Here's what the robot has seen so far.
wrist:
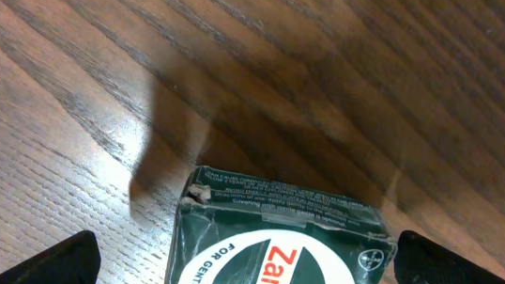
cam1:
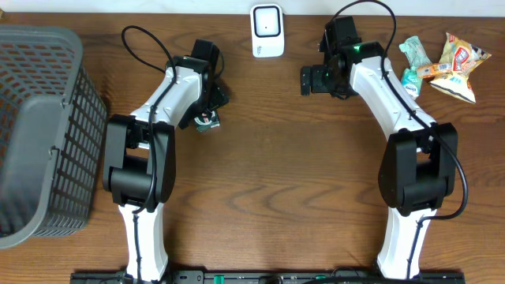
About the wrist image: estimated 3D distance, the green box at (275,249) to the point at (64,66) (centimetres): 8.7
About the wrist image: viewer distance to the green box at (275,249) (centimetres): 8.6
